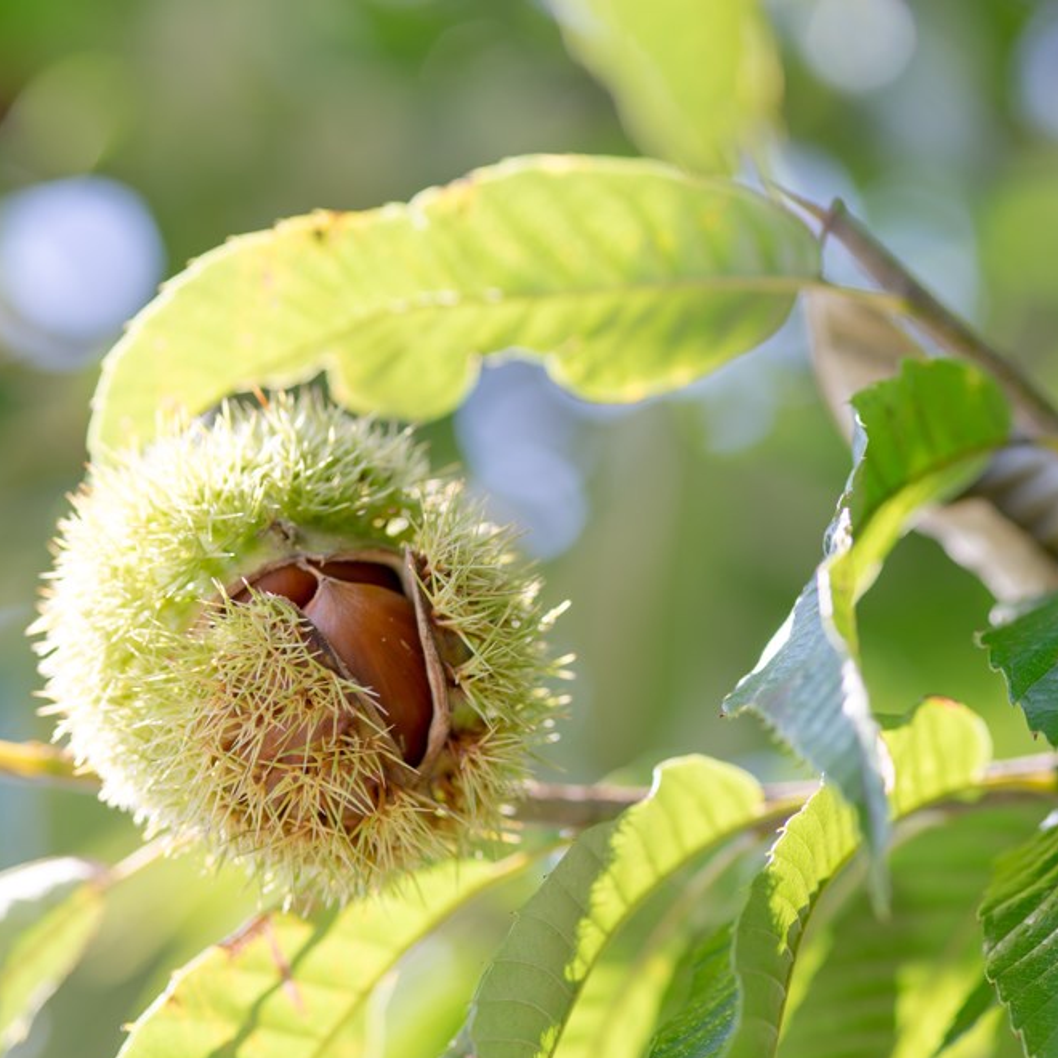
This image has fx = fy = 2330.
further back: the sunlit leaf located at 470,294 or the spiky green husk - The sunlit leaf.
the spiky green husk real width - 7 centimeters.
